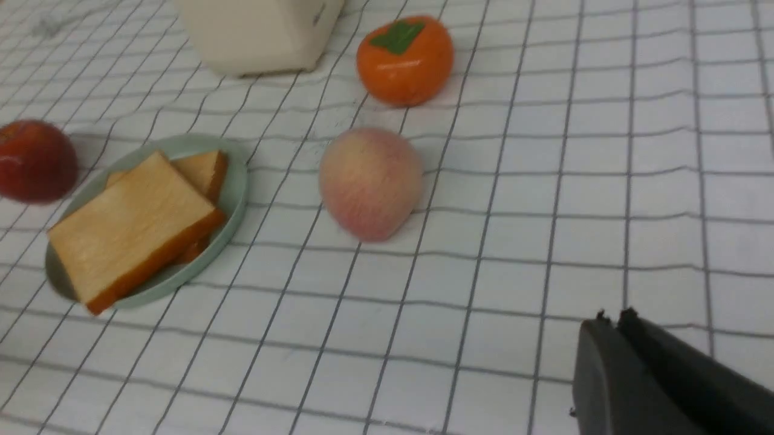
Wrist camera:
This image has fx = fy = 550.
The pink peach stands 7.4 centimetres high.
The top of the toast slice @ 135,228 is 3.5 centimetres above the tabletop.
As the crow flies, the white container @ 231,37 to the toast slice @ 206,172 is 14.8 centimetres.
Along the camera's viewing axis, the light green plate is 48.1 centimetres out.
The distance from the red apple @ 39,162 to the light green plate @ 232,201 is 20.5 centimetres.
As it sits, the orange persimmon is 6.2 centimetres tall.
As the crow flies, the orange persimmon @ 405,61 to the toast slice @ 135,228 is 26.1 centimetres.
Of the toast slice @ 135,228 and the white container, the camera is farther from the white container.
